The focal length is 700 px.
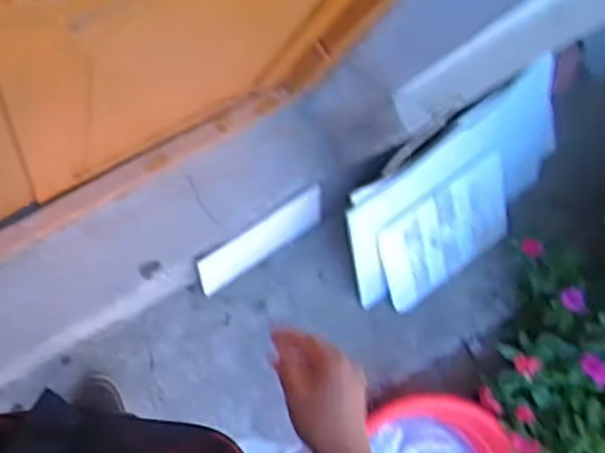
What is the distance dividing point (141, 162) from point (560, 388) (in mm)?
923

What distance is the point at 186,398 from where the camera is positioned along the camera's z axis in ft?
4.646

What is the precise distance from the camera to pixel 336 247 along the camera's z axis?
4.958 feet

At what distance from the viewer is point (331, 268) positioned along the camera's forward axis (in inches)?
59.86

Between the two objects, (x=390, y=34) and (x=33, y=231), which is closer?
(x=390, y=34)

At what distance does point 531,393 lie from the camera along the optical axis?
147.4cm

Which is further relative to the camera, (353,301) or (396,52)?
(353,301)

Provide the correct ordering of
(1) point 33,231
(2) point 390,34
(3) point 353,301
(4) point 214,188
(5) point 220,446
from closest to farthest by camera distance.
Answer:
(5) point 220,446 < (2) point 390,34 < (1) point 33,231 < (4) point 214,188 < (3) point 353,301

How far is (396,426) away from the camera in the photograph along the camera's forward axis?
149.0 cm

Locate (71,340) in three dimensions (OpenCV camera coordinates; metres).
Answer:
(-0.465, 0.230, 1.338)

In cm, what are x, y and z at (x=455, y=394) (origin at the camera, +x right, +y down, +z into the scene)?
(31.6, 36.5, 155.7)

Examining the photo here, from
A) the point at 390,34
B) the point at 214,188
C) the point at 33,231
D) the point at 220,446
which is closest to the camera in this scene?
the point at 220,446

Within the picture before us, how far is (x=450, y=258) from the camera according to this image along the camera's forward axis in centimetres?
160.5

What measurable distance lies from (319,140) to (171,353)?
52.3 cm

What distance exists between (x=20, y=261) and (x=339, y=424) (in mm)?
843

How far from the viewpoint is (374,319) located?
1.534 metres

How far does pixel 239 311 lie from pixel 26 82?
922 mm

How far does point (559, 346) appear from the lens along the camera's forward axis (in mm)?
1422

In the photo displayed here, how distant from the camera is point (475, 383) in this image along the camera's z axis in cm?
156.4

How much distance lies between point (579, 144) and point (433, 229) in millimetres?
406

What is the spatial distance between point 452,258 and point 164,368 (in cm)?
66.7

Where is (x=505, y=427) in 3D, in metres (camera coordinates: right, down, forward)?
(0.399, 0.412, 1.489)

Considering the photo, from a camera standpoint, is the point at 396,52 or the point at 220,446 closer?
the point at 220,446
